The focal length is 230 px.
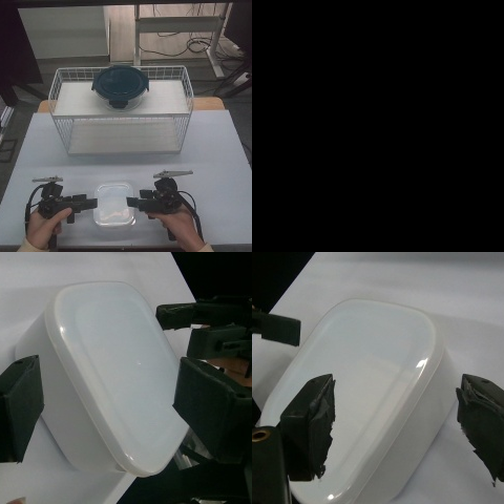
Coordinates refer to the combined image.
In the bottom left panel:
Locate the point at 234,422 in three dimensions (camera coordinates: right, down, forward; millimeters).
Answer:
(34, 14, 78)

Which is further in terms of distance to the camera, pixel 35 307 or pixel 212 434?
pixel 35 307

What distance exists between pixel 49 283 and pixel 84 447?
0.158 meters

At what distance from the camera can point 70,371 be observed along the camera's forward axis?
0.392 feet

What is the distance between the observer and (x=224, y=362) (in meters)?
0.223

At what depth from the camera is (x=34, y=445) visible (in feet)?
0.485

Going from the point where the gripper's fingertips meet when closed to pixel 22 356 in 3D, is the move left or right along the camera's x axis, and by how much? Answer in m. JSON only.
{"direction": "left", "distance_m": 0.059}

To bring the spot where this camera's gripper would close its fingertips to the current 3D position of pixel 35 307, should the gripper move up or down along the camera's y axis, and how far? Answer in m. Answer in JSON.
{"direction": "up", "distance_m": 0.057}

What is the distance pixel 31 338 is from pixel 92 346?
39 mm

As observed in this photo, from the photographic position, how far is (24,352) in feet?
0.457

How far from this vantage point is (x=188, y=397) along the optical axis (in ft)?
0.328

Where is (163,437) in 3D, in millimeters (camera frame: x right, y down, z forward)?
(23, 38, 151)

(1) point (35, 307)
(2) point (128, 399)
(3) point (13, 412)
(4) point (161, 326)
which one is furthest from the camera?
(4) point (161, 326)

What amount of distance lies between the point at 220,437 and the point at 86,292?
111 mm

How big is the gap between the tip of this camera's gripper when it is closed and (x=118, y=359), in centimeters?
3.7

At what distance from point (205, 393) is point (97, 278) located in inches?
9.31

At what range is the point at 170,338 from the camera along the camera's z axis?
1.242ft

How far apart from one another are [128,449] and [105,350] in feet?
0.193

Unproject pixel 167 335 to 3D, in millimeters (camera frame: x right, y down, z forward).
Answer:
(64, -68, 373)

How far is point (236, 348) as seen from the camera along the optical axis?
186 mm

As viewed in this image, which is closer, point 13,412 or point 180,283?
point 13,412

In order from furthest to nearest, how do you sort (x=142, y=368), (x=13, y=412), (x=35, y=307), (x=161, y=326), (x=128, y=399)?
(x=161, y=326) > (x=35, y=307) > (x=142, y=368) > (x=128, y=399) > (x=13, y=412)

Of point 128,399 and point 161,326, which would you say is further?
point 161,326

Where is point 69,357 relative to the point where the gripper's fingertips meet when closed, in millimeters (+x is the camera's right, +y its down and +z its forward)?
(-20, -6, 11)

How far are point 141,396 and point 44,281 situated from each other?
0.479ft

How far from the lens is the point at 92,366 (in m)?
0.124

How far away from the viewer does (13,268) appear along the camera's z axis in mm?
183
